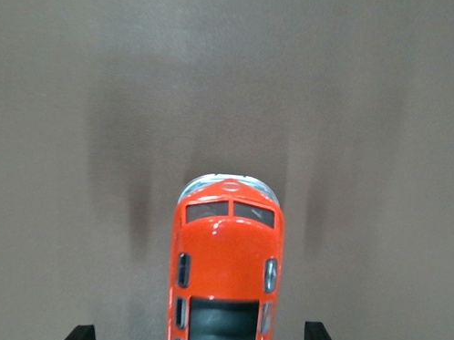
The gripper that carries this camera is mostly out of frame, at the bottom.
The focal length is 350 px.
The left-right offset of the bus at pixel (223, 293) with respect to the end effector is 1cm right.
